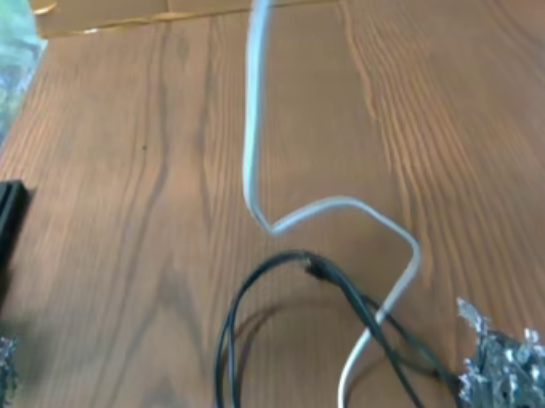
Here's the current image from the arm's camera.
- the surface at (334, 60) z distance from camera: 0.69 m.
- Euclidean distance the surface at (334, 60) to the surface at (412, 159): 0.21 m.
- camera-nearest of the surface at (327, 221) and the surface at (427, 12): The surface at (327, 221).
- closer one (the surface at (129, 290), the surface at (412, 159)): The surface at (129, 290).
